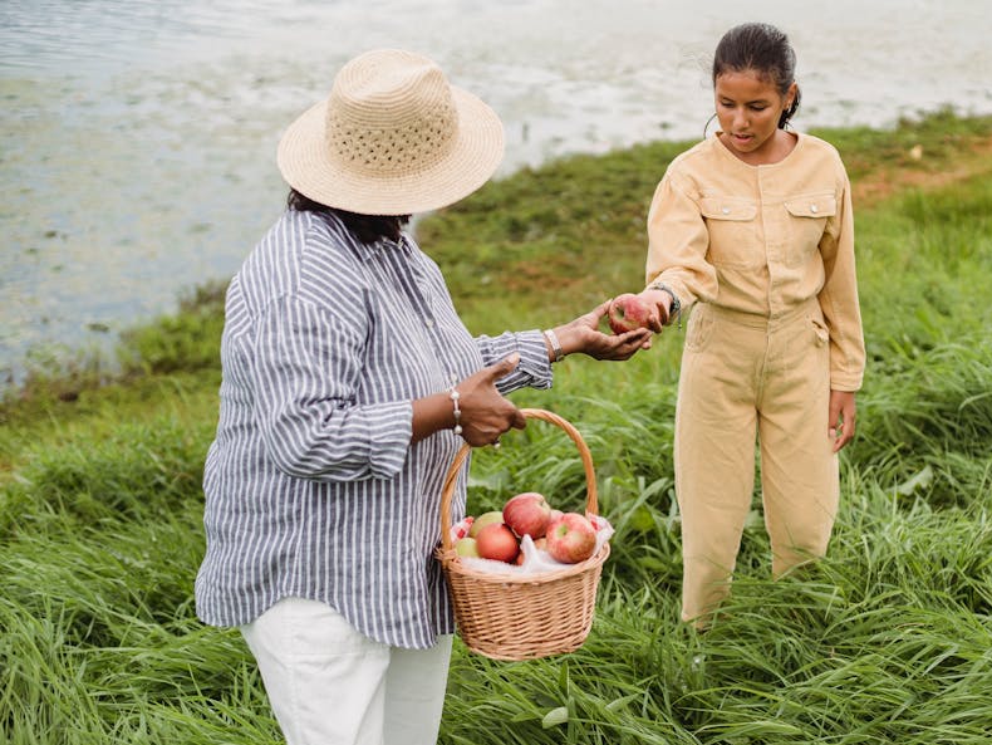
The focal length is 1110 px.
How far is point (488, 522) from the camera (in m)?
2.242
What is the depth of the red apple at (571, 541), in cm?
214.1
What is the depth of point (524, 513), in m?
2.217
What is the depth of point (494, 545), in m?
2.162
